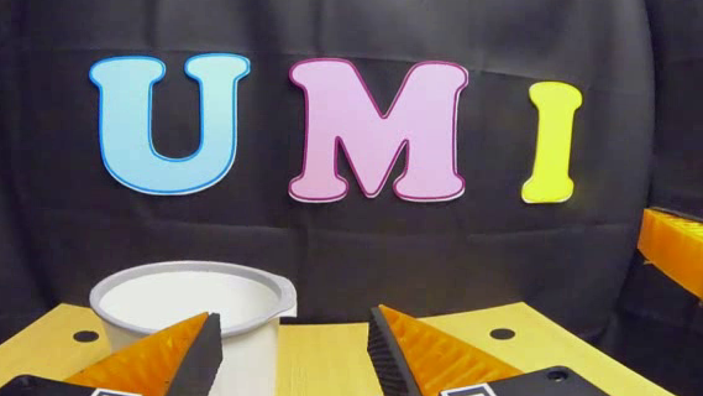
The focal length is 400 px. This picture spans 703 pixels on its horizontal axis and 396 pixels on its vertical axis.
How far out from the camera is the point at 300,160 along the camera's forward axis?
742 millimetres

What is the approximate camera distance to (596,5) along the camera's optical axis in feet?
2.758

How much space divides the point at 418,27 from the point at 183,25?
19.18 inches

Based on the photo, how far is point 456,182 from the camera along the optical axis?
81.2 centimetres

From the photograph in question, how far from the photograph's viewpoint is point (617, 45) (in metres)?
0.855

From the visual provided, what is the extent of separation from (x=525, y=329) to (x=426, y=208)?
1.175 feet

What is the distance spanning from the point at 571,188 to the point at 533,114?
238 millimetres

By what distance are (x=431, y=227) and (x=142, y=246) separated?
23.74 inches

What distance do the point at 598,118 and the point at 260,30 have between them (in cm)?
86.3

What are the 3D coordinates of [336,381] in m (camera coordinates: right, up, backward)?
(-0.011, -0.333, -0.569)

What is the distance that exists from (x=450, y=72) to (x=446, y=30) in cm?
10.7

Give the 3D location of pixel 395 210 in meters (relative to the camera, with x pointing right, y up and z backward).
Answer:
(0.090, -0.031, -0.789)

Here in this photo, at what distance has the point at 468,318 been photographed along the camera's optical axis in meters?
0.791

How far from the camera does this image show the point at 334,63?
0.704 meters

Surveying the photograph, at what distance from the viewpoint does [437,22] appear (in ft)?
2.451

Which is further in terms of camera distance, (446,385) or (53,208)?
(53,208)

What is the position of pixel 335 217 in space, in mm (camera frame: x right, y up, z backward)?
(-30, -43, -767)

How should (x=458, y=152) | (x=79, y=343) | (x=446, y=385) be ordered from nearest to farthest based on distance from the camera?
(x=446, y=385)
(x=79, y=343)
(x=458, y=152)

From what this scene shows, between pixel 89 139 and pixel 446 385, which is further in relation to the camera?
pixel 89 139

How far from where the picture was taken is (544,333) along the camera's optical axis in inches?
26.88

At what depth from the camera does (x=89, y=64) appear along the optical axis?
644 mm

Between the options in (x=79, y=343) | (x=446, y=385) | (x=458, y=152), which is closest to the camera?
(x=446, y=385)
